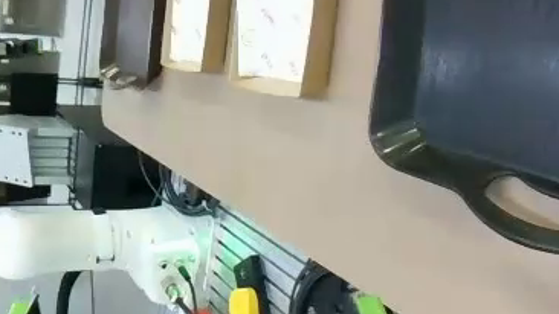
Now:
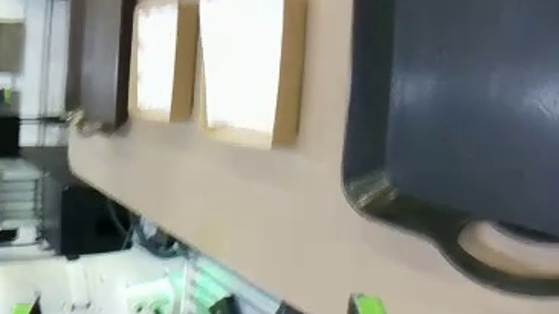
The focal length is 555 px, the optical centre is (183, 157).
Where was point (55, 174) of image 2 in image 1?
[89, 132]
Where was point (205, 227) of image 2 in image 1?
[234, 183]
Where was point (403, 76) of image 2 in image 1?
[435, 28]
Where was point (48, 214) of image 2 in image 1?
[80, 171]
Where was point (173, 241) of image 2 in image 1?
[202, 199]
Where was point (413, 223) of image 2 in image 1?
[438, 174]
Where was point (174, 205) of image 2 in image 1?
[203, 158]
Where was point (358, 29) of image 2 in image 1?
out of view
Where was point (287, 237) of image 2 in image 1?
[313, 190]
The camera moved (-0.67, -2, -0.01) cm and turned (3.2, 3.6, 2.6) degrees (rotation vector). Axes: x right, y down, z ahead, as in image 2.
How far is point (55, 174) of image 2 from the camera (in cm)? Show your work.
In image 1: (89, 132)
Lens distortion: small
With the camera's turn undone = (89, 132) rotated by (-3.2, -3.6, -2.6) degrees = (52, 168)
Disparity in y = 168 - 174 = -6 px, too small to triangulate
Depth by eye ≈ 187.0 cm
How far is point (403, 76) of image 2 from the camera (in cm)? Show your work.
In image 1: (435, 28)
Lens distortion: too large to triangulate
Depth by eye ≈ 36.5 cm
